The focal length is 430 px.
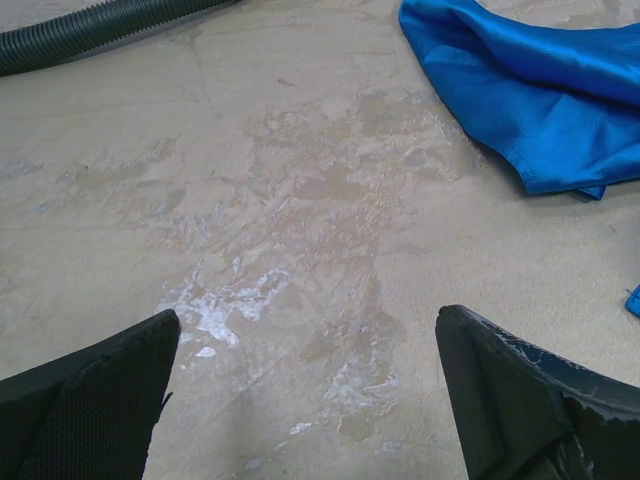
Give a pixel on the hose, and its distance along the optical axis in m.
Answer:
(36,40), 0.302 m

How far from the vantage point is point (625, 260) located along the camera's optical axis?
0.666ft

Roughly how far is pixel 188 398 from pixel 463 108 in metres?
0.21

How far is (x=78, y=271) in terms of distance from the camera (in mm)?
225

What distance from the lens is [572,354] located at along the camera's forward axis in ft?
0.60

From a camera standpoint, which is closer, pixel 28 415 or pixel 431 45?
pixel 28 415

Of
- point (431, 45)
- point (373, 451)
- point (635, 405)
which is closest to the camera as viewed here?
point (635, 405)

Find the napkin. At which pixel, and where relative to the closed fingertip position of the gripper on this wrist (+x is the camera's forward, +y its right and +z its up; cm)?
(586, 90), offset (8.0, 14.8, 10.8)

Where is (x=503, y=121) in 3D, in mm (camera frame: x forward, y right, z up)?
(227, 99, 64)

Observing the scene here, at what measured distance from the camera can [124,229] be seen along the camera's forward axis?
0.24 metres

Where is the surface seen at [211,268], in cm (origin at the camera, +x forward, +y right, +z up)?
(21.9, -5.5, -1.4)

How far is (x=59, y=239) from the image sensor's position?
237mm

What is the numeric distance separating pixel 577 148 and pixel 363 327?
0.14 meters

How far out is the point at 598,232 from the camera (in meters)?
0.21

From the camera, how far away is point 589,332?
0.19 metres

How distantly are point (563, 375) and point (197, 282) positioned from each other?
0.559ft

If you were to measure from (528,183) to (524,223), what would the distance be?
0.02 metres

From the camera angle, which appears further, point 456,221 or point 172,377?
point 456,221

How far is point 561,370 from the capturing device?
92 millimetres
